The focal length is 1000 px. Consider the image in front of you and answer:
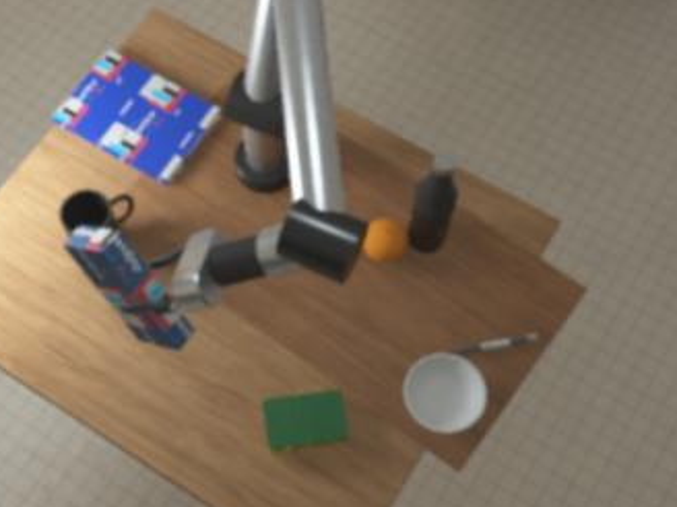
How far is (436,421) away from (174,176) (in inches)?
22.12

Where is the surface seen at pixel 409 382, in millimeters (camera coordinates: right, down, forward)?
(101, 184, 1429)

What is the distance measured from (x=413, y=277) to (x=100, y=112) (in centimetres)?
57.1

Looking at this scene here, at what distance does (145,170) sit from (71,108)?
0.17 metres

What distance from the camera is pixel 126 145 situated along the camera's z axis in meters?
1.58

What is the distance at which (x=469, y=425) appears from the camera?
1.40m

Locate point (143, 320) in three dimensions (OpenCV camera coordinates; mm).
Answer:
(-246, 85, 1247)

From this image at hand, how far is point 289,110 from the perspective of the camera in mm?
1160

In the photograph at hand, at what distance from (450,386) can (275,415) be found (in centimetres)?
25.7

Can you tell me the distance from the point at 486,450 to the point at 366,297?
800 mm

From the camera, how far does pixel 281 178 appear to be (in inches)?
60.94

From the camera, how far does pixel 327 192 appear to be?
1.12 metres

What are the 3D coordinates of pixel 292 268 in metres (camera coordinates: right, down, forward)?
(-0.053, 0.018, 1.134)

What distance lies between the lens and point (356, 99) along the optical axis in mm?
2532

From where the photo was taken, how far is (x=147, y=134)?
5.215 ft

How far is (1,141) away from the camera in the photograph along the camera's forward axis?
2.45 metres

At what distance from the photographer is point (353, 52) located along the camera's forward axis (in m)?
2.59
